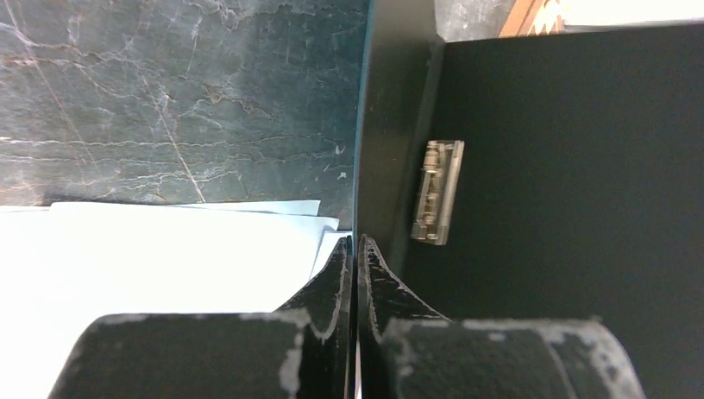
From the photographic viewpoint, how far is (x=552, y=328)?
0.032 metres

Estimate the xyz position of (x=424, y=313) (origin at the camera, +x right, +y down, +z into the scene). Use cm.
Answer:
(1.5, 2.4, 7.8)

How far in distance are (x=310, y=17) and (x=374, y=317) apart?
0.761 feet

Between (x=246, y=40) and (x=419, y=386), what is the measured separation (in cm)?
23.3

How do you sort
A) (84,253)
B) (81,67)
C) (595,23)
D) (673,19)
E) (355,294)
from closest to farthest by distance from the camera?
(355,294) < (81,67) < (84,253) < (673,19) < (595,23)

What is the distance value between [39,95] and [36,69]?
0.011 m

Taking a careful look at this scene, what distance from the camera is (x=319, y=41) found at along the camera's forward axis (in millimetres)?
265

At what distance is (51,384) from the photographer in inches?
7.86

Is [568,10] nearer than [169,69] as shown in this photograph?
No

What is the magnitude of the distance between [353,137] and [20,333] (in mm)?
245

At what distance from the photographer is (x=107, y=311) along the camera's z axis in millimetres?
210

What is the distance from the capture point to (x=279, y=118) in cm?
25.8

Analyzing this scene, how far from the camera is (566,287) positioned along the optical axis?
27.5cm

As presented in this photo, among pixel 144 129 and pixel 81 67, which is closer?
pixel 81 67

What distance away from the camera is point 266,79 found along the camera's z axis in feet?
0.794

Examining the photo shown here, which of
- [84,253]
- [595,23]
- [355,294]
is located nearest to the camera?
[355,294]

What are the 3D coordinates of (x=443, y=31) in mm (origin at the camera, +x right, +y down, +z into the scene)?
(93, -171, 376)

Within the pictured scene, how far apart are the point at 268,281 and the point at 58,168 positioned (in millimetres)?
163

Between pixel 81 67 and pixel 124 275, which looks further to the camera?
pixel 124 275

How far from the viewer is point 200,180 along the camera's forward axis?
0.229 meters

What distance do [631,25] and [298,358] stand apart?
33.20 inches

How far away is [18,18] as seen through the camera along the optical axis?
0.494 feet

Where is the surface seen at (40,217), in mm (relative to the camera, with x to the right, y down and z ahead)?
(-144, 8, 174)
